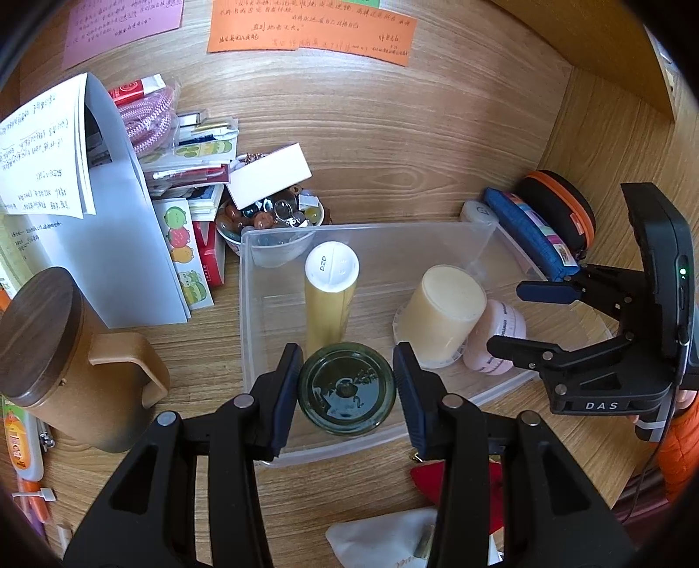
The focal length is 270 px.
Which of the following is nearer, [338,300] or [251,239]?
[338,300]

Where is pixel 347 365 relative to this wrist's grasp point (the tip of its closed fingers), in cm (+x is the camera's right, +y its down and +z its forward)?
(-0.1, -0.1, -2.3)

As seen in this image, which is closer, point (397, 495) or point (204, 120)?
point (397, 495)

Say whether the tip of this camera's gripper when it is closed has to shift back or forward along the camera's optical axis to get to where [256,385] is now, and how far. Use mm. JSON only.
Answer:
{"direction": "back", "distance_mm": 43}

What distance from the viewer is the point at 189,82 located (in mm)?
169

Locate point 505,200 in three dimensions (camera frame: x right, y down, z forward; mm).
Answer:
(243, -128, 354)

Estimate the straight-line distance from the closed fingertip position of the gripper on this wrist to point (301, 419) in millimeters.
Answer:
84

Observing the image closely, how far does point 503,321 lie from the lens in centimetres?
17.6

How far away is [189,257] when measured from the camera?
7.23 inches

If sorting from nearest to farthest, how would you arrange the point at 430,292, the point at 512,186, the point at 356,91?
the point at 430,292
the point at 356,91
the point at 512,186

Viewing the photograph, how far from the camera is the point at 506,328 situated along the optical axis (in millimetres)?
172

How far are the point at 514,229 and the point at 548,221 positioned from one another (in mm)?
65

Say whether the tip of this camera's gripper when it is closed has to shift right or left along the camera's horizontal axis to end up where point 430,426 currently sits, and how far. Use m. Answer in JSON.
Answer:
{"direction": "right", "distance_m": 0.024}

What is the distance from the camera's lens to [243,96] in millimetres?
203

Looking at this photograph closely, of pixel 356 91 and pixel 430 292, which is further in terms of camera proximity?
pixel 356 91

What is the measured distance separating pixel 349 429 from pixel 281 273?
0.594 feet

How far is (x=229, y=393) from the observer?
176 millimetres

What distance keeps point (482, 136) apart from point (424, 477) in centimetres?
41.1

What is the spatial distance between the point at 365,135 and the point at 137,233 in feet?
0.83

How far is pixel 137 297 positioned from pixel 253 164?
0.15m

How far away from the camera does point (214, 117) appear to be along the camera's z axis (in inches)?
8.10

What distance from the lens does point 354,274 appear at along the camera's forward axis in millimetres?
131

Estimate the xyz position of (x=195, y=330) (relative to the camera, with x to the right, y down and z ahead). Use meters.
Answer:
(-0.136, 0.042, 0.207)

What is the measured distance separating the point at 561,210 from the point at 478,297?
0.27 metres

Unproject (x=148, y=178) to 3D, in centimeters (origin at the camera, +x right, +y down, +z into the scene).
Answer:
(-13.5, -7.0, 13.2)

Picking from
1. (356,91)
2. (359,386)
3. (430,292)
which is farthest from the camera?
(356,91)

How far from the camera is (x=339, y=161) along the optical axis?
29.2 centimetres
